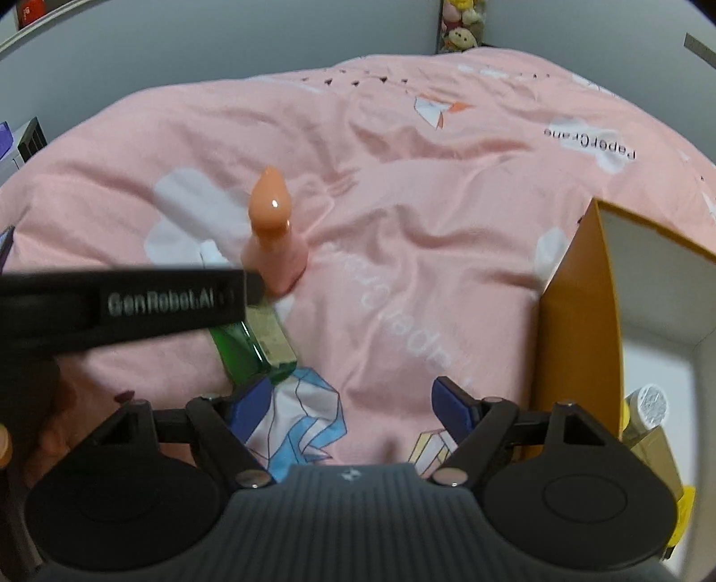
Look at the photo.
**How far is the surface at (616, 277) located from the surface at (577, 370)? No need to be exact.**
13 cm

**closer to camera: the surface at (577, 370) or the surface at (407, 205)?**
The surface at (577, 370)

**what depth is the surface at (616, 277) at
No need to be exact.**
22 cm

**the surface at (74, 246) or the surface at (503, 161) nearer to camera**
The surface at (74, 246)

